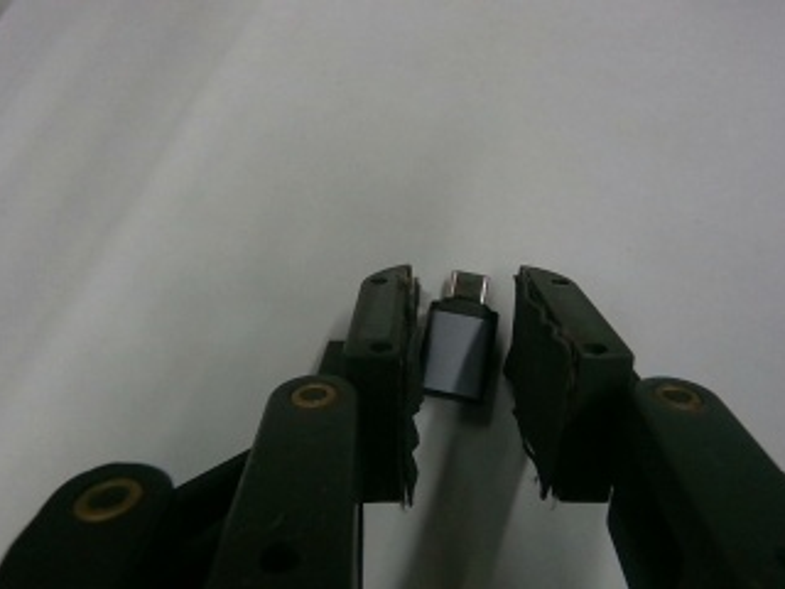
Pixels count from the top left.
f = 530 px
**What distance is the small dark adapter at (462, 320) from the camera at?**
It's roughly 102 millimeters from the lens.

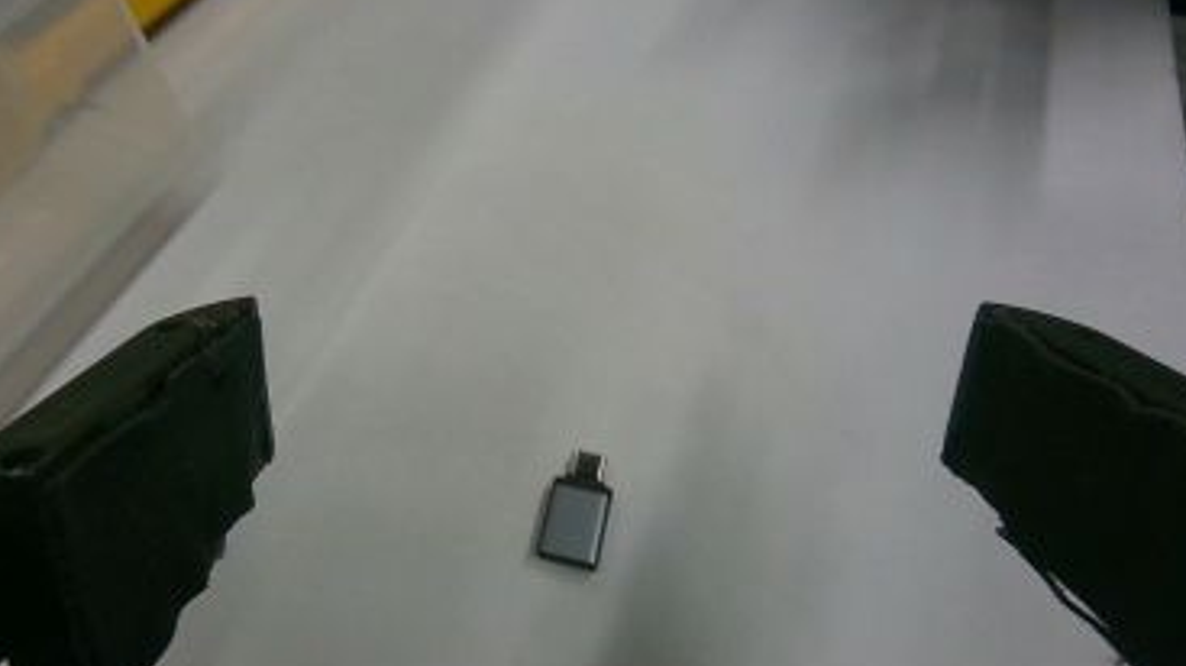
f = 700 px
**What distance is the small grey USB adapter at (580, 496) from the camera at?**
It's roughly 163 millimeters from the lens.

